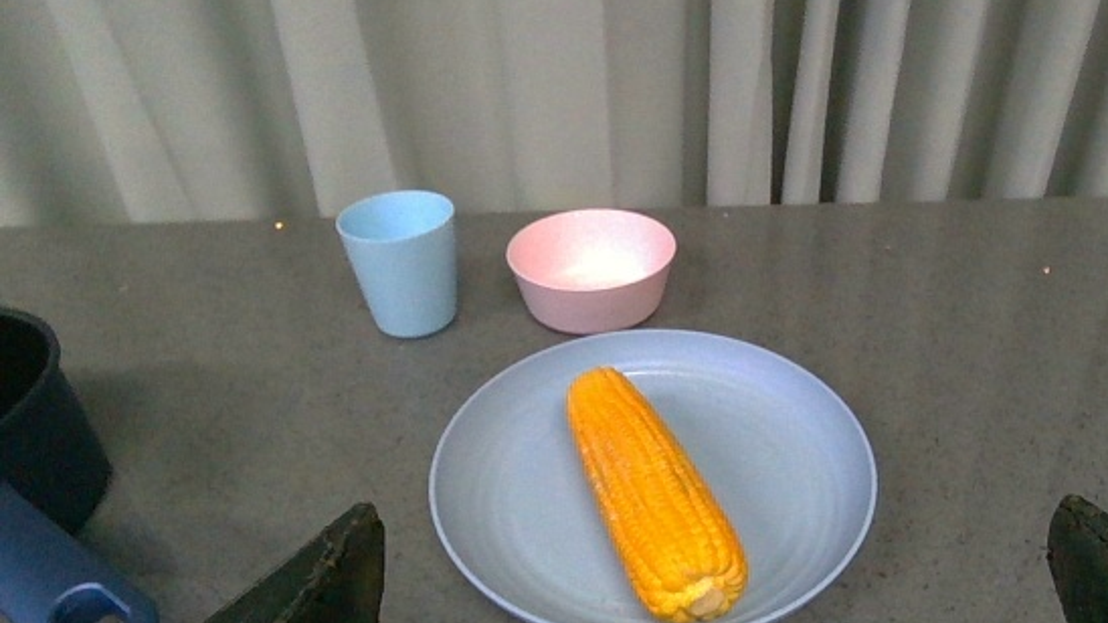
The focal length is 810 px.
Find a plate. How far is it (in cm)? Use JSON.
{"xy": [775, 441], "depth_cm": 45.5}
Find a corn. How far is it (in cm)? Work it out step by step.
Pixel: (676, 543)
Edges: (602, 518), (696, 471)
Span in the image = sqrt((696 - 602)^2 + (518 - 471)^2) = 105 px
Real span ≈ 4.9 cm
Distance from the camera = focal length * real span / span in the image = 810 * 4.9 / 105 = 37.8 cm
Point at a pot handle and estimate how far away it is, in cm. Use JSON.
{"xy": [65, 599], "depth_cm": 26.8}
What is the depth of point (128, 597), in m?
0.268
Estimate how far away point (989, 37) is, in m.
0.674
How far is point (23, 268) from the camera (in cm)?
65.5
